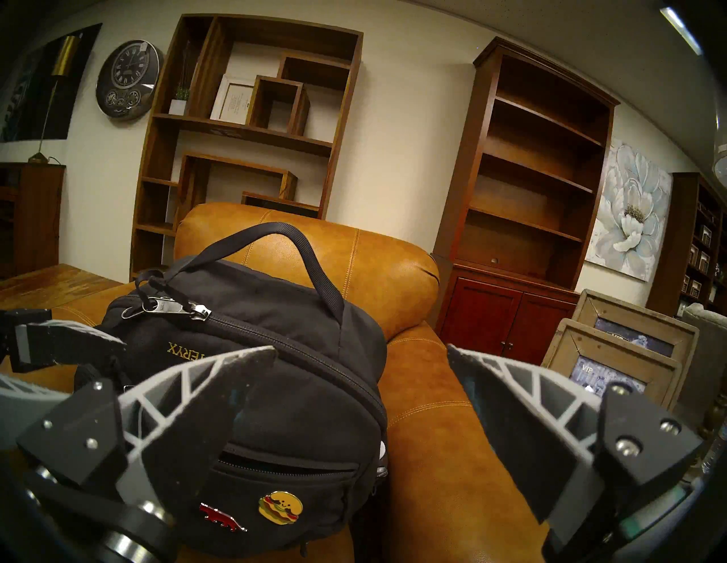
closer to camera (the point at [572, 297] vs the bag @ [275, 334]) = the bag @ [275, 334]
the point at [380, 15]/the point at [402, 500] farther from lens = the point at [380, 15]
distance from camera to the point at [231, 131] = 151 cm
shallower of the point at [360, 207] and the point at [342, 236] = the point at [342, 236]
